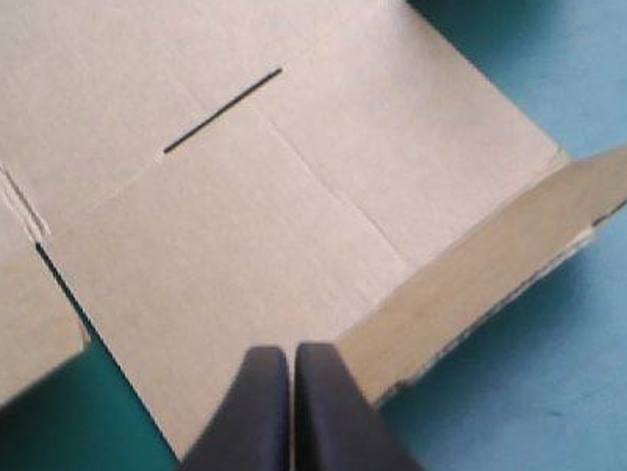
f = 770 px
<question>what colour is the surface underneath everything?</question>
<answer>Blue-green</answer>
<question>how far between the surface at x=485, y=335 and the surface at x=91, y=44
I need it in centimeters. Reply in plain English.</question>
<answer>Estimated: 19.9 cm.</answer>
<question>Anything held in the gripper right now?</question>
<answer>No, there's nothing visible between the fingers.</answer>
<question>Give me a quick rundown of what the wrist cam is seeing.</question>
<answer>A piece of brown cardboard with creases, flaps and a narrow dark slot fills most of the view, looking like an opened or partly folded box. It sits on a blue-green surface. Two dark, blurry gripper fingers poke in from the bottom edge.</answer>
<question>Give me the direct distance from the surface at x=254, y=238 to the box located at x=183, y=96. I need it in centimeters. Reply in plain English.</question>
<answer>Estimated: 7.0 cm.</answer>
